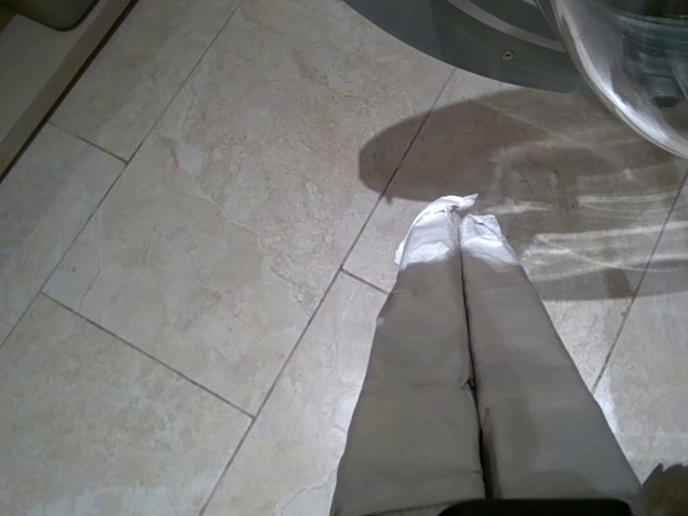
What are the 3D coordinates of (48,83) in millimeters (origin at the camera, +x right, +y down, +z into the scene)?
(-407, -242, 825)

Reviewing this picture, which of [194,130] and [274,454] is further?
[194,130]

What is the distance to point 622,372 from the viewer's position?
0.620 meters

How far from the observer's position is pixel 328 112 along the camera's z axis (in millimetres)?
783

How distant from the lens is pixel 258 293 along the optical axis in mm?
723

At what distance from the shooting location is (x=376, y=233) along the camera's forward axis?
0.718 metres

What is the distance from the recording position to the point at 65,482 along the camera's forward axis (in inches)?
27.75

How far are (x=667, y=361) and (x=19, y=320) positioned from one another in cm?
81.5

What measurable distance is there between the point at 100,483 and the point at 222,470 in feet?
0.491

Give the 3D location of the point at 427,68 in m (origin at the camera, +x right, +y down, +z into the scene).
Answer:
(0.119, -0.266, 0.778)

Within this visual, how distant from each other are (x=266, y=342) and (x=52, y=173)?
40.5 centimetres

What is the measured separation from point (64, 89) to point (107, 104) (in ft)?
0.240

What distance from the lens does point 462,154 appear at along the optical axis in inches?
28.79

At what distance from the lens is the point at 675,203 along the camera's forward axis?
26.19 inches

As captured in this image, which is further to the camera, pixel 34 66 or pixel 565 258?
pixel 34 66

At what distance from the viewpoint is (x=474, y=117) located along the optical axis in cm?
74.5

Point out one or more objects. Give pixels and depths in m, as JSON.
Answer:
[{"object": "tiled floor", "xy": [155, 243], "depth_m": 0.770}]
